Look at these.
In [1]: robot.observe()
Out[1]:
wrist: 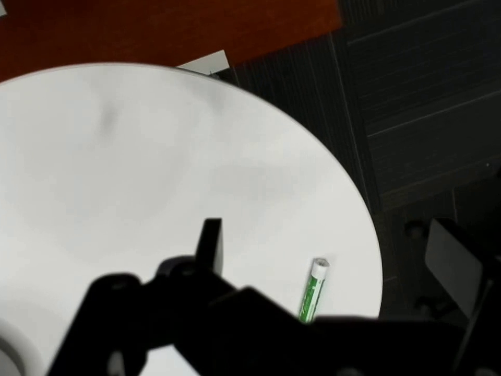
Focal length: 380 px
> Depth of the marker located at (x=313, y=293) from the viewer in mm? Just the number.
448
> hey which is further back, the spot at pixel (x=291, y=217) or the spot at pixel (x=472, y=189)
spot at pixel (x=472, y=189)
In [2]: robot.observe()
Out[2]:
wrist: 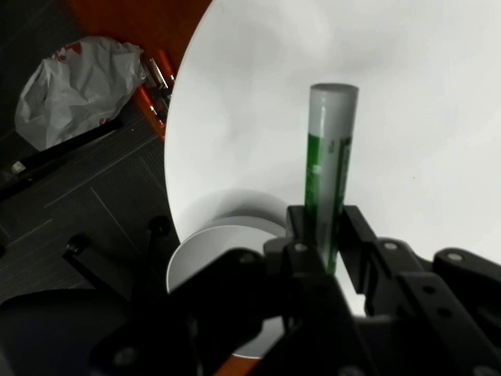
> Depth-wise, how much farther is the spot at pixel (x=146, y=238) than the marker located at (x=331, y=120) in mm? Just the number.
1316
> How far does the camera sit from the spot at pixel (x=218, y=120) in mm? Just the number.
405
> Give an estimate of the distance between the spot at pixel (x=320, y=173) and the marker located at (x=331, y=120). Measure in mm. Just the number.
21
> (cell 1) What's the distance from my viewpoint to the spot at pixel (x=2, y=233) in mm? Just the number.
407
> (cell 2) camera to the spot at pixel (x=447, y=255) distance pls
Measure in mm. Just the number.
122
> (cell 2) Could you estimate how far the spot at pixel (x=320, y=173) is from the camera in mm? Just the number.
146
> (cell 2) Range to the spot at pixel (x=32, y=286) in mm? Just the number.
1683
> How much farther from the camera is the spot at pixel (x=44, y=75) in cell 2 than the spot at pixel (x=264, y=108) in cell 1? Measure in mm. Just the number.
557
